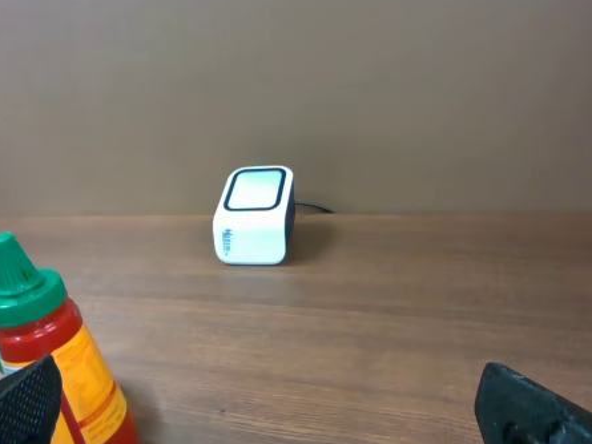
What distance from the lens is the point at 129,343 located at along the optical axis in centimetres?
40.4

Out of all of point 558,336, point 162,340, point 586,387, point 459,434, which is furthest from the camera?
point 162,340

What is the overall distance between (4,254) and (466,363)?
0.328 meters

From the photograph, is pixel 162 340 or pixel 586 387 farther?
pixel 162 340

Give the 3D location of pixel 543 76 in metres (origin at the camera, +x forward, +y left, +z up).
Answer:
(0.518, -0.286, 0.169)

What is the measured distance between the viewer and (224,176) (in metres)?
0.657

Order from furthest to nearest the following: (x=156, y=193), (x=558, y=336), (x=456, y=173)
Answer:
1. (x=156, y=193)
2. (x=456, y=173)
3. (x=558, y=336)

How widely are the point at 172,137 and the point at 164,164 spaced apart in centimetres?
4.8

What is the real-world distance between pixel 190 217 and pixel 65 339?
1.541ft

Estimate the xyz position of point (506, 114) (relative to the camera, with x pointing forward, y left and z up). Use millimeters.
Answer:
(544, -256, 131)

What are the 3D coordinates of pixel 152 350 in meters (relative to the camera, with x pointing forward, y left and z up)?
(0.393, 0.134, -0.120)

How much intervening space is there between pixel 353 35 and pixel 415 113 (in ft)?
0.414

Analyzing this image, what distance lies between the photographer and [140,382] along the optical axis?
0.356 metres

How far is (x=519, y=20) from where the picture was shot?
1.631ft

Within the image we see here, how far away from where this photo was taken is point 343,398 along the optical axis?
326 mm

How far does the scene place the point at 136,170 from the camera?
0.683 m

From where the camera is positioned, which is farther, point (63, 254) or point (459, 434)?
point (63, 254)

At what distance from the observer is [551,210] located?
22.95 inches

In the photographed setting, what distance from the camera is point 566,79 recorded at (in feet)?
1.687

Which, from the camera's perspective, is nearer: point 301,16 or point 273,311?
point 273,311

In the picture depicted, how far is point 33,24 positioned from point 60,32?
45 millimetres

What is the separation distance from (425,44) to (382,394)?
405mm

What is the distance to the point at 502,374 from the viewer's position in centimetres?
8.8
